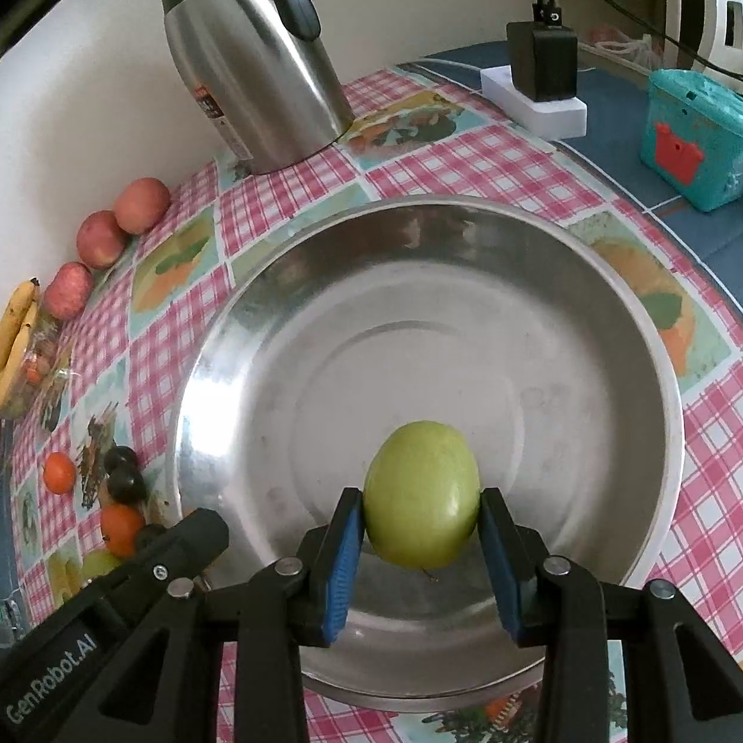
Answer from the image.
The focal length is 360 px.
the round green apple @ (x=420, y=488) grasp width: 1.5 inches.
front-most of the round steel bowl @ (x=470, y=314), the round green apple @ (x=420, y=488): The round green apple.
